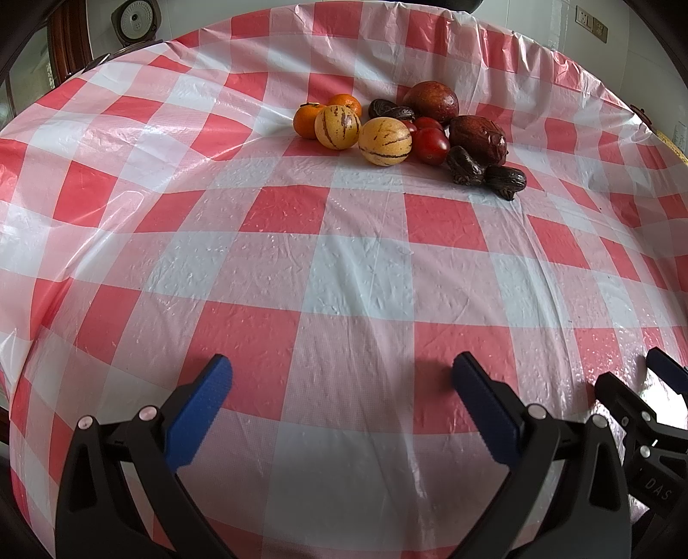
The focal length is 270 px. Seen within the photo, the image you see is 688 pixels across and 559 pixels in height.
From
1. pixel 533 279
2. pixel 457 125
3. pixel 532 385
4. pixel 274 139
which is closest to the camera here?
pixel 532 385

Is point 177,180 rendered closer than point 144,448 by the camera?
No

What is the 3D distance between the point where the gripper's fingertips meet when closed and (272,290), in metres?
0.050

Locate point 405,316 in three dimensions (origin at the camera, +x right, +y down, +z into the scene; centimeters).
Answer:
(3.2, 1.7, 13.0)

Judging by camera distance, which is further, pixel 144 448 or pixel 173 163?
pixel 173 163

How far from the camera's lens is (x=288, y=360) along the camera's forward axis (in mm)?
117

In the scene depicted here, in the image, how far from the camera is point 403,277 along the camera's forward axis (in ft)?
0.476

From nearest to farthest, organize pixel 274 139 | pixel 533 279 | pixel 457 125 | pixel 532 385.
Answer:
pixel 532 385, pixel 533 279, pixel 457 125, pixel 274 139

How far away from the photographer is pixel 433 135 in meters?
0.207

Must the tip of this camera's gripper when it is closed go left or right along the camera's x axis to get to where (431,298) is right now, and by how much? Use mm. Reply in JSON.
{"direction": "right", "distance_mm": 48}

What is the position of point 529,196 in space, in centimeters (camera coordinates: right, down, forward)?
(18.6, -8.5, 20.5)

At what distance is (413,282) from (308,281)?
5.8 cm

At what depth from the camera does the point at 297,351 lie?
0.120 m

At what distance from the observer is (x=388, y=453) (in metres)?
0.092

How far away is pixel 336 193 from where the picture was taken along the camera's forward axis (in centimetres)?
19.3

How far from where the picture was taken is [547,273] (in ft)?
0.483

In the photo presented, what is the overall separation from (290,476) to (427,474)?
5.6 cm

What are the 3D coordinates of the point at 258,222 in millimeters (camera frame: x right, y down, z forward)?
(-58, -41, 174)

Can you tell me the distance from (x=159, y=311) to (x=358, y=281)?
0.121m

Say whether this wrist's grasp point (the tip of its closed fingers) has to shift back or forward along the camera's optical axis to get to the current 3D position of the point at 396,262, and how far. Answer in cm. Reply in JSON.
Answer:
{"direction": "forward", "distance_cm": 2.1}

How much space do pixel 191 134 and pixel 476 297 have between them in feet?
0.941

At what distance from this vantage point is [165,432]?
0.055 meters

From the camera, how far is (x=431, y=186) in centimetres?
20.2

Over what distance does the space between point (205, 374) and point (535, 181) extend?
34.2 cm

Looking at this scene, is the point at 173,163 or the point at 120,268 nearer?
the point at 120,268

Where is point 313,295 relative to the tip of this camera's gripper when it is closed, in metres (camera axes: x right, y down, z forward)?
(-0.015, -0.028, 0.008)

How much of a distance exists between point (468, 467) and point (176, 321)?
16.5 cm
